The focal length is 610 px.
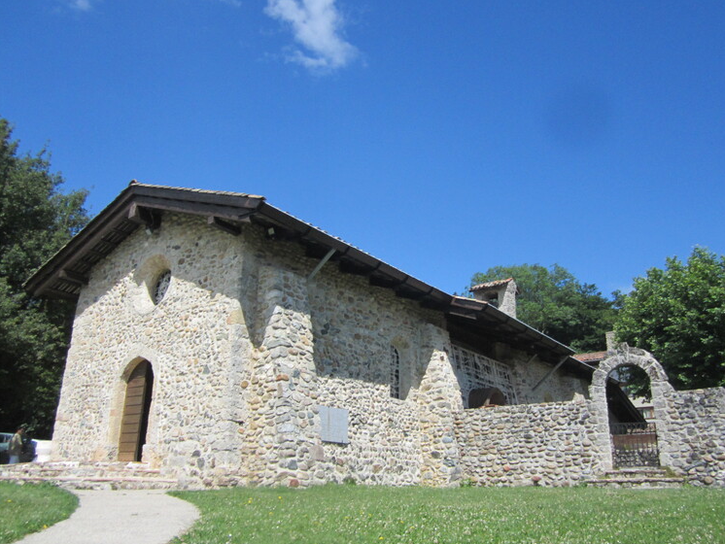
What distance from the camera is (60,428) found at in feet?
49.9

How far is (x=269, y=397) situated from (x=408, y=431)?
471 cm

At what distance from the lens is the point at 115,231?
15.2m

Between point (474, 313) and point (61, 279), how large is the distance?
11.1m

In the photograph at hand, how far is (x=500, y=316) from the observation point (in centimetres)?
1662

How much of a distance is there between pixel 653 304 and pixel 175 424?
16934mm

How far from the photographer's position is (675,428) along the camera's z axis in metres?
12.3

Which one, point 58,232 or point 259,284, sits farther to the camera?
point 58,232

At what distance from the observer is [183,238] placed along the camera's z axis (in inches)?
544

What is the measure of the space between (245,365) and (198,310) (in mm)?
1734

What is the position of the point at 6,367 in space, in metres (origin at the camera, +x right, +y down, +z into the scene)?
(-11.58, 3.12, 20.07)

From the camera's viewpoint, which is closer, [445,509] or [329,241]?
[445,509]

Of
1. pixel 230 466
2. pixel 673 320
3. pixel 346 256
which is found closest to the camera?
pixel 230 466

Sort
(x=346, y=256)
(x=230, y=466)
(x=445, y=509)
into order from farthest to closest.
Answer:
(x=346, y=256) → (x=230, y=466) → (x=445, y=509)

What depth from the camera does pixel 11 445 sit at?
731 inches

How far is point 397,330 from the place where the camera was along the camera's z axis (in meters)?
15.5

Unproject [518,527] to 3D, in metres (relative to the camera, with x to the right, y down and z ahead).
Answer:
(1.67, 2.73, 6.52)

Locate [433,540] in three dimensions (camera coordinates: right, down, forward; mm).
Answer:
(695, 2614, 5940)

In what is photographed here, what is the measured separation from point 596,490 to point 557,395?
37.3ft

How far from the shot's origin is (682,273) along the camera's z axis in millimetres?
21157

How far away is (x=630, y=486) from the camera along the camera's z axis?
12263mm

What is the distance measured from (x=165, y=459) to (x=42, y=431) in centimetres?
1693

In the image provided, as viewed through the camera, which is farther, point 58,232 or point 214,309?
point 58,232
